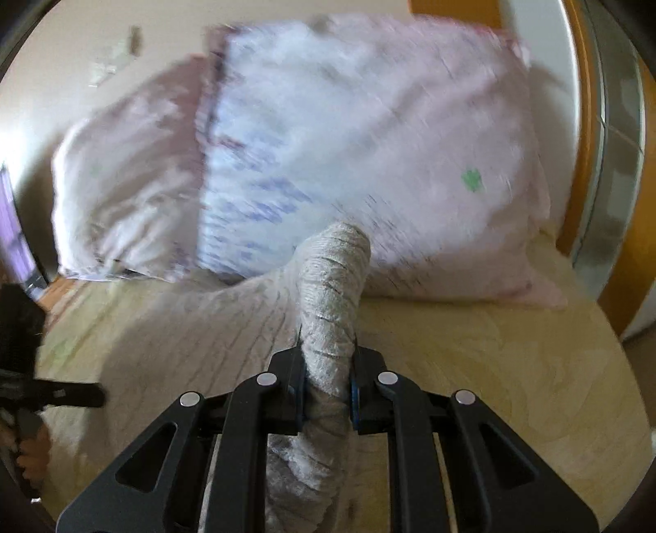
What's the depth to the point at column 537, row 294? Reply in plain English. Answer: 9 inches from the camera.
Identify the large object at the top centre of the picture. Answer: A pale pink and blue patterned pillow
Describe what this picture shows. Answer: A black two-jawed gripper is pinching a fold of pale grey knitted fabric on a yellowish surface, with two pale patterned pillows behind it.
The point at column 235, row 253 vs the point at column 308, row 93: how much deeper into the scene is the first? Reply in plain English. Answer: Close to 2 inches.
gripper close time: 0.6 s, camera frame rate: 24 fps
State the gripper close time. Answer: The gripper close time is 0.6 s.
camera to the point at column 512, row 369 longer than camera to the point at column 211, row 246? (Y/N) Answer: N
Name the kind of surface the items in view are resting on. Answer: A bed or mattress with a pale yellowish cover
